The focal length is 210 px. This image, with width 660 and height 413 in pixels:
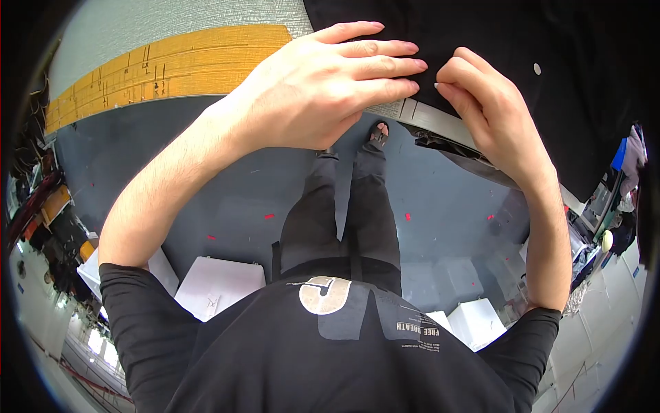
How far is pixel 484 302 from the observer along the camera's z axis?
6.487 ft

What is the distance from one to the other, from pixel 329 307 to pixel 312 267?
0.230 metres

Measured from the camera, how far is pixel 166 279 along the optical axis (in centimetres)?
137.2

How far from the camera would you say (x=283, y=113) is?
12.5 cm

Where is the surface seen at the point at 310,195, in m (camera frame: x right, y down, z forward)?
(-0.060, -0.066, 0.666)

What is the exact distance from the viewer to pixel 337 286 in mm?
252

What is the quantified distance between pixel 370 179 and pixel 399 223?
2.557ft

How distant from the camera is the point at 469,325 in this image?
1.843 metres

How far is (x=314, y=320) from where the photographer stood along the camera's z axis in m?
0.206

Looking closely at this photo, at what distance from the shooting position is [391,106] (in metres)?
0.167

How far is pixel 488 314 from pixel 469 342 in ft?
1.362

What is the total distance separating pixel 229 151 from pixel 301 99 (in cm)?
6.7

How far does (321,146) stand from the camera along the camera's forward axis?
157 mm

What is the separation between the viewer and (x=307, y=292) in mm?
239

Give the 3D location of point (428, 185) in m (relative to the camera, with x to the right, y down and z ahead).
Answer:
(0.641, -0.199, 1.264)

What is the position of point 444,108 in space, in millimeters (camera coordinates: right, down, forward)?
(105, -98, 154)
